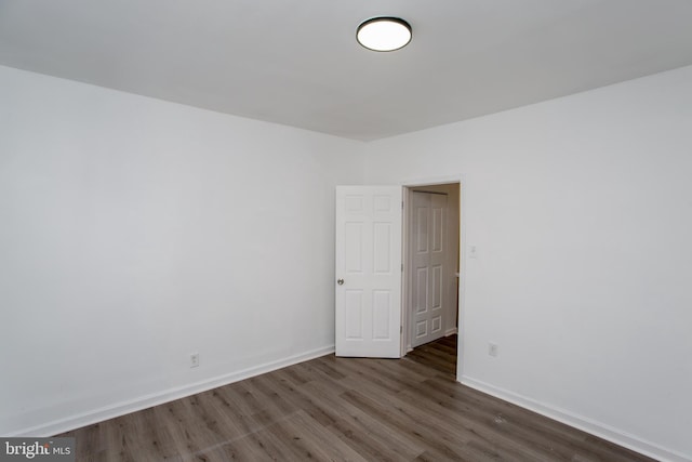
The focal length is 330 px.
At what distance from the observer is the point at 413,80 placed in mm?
2461

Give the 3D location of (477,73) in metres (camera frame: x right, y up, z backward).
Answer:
(0.92, 1.10, -2.33)

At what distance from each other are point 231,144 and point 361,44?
187 cm

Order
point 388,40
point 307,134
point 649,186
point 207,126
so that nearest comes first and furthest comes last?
point 388,40 < point 649,186 < point 207,126 < point 307,134

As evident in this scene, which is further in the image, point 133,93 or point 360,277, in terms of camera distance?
point 360,277

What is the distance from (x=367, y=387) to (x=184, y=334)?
178cm

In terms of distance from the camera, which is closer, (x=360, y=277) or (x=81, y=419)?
(x=81, y=419)

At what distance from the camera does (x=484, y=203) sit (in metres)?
3.26

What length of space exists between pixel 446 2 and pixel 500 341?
281 cm

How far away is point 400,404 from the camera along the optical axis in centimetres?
293

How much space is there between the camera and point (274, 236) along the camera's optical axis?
11.9 feet

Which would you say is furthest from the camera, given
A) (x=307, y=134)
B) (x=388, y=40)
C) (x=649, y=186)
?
(x=307, y=134)

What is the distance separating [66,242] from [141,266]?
529mm

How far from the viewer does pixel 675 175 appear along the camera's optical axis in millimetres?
2250

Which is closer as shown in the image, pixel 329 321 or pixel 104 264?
pixel 104 264

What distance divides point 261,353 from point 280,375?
0.31 meters

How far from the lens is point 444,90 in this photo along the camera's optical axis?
264 centimetres

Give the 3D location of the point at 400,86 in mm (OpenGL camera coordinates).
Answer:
(419, 1112, -2564)

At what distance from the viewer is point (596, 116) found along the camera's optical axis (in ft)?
8.44

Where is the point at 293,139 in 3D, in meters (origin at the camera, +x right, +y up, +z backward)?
(-0.59, 1.03, -3.75)

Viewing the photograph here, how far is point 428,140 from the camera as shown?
3727 millimetres

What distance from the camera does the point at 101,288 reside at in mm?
2656

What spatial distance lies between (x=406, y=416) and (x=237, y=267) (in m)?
2.06
